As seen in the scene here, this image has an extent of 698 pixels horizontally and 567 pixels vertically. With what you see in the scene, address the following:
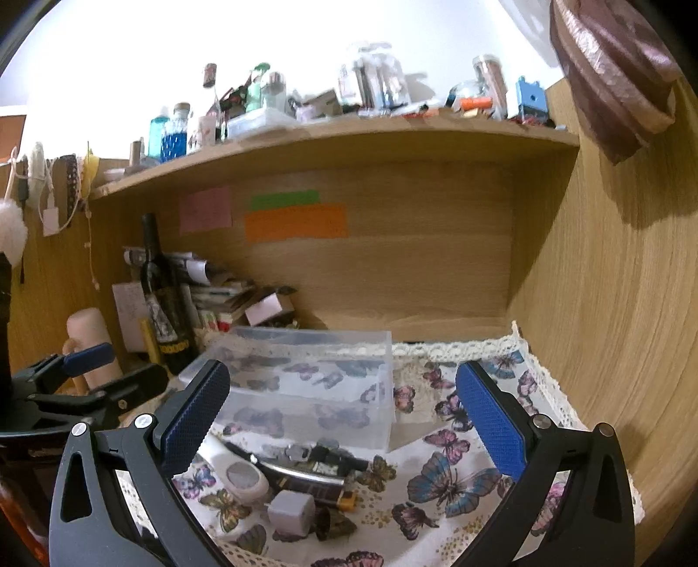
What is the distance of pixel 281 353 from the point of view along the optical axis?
452 millimetres

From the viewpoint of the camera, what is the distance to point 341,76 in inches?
14.07

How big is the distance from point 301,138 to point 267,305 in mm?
305

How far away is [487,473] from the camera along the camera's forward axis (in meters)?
0.199

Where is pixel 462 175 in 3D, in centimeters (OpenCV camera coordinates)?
(21.2, -20.1, 41.2)

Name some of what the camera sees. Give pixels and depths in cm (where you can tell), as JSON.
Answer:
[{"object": "white charger cube", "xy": [290, 513], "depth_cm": 15.6}, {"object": "white handled foot file", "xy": [240, 476], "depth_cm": 19.6}, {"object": "wooden side wall", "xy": [611, 305]}]

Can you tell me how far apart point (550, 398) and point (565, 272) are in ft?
0.564

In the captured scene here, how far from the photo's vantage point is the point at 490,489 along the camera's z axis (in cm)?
17.9

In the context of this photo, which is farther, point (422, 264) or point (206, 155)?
point (422, 264)

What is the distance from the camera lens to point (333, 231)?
48.5 cm

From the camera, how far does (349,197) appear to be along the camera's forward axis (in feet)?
1.513

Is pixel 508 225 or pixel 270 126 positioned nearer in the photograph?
pixel 270 126

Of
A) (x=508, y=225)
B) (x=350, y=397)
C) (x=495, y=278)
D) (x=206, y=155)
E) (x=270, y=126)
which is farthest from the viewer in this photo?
(x=495, y=278)

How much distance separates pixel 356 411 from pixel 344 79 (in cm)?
49.1

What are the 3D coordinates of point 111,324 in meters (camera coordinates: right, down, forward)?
(-0.456, 0.069, 0.383)

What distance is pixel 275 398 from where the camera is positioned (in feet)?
0.844

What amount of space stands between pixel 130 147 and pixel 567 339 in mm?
727

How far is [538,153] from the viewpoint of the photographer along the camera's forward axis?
0.253 metres
